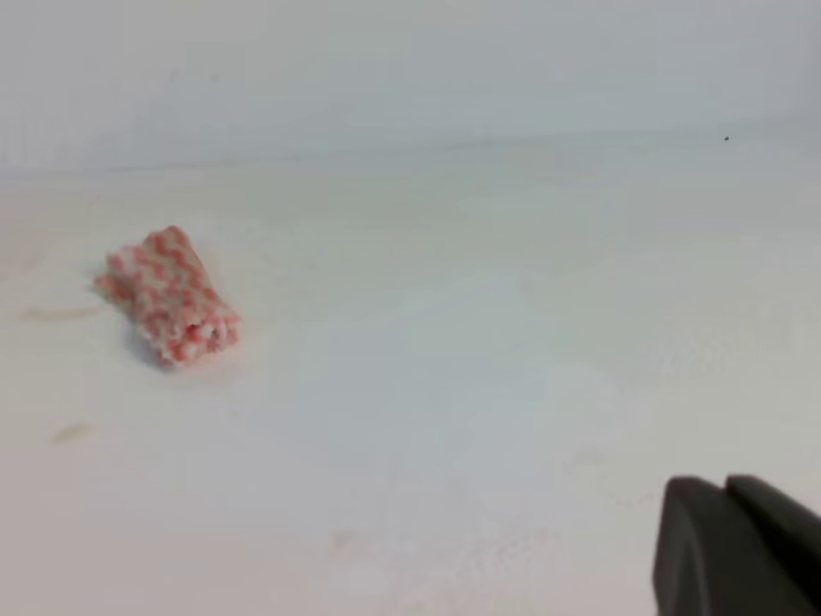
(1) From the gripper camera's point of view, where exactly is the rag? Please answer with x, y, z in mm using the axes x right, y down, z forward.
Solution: [-119, -10, 409]
